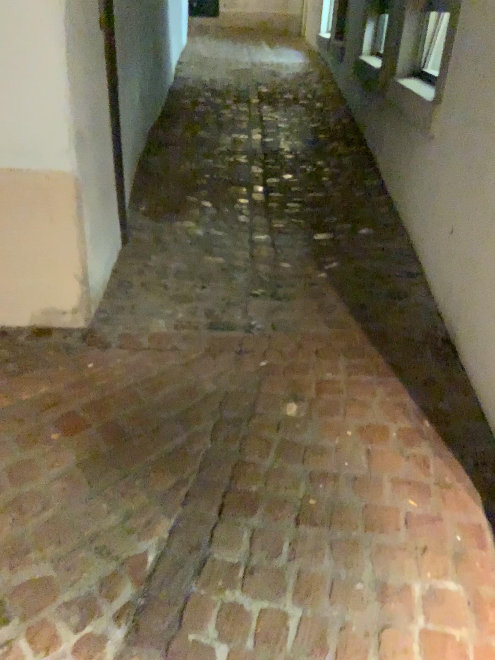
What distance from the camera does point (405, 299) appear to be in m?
2.36

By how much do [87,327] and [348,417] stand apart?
1.01 m

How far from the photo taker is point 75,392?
1.76m

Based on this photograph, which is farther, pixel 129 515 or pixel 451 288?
pixel 451 288

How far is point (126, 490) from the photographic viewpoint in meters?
1.49

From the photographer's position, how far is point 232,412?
177 cm

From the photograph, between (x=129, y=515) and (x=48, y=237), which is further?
(x=48, y=237)

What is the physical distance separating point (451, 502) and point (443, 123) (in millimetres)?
1600

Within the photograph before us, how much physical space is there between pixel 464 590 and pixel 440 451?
0.44 metres

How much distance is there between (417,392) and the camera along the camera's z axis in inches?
73.5

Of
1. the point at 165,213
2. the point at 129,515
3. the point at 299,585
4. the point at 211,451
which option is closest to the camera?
the point at 299,585

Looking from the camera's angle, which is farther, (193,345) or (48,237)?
(193,345)

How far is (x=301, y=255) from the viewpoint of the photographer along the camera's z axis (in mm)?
2701

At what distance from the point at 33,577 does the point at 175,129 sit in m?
3.78

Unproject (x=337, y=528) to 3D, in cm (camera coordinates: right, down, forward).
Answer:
(23, 53, 141)

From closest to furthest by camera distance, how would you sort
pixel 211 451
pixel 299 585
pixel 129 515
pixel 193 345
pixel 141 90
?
pixel 299 585 → pixel 129 515 → pixel 211 451 → pixel 193 345 → pixel 141 90

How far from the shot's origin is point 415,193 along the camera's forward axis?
2730 mm

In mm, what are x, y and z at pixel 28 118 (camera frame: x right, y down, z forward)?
(-669, -626, 1690)

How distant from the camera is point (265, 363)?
1993 millimetres

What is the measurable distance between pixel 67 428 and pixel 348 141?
3434 mm

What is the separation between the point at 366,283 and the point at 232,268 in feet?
2.02

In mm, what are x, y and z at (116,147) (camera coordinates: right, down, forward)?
(-583, -786, 2463)

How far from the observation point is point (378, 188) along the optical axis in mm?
3455
